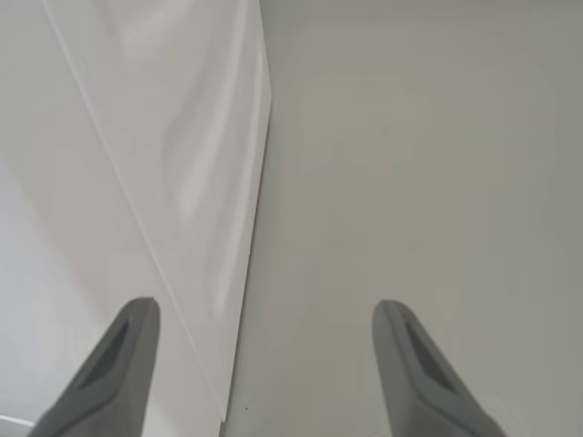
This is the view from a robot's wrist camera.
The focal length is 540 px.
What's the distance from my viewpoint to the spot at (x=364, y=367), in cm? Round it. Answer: Roughly 40cm
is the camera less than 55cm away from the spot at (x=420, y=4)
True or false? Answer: False
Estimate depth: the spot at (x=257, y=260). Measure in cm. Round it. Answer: Roughly 49cm
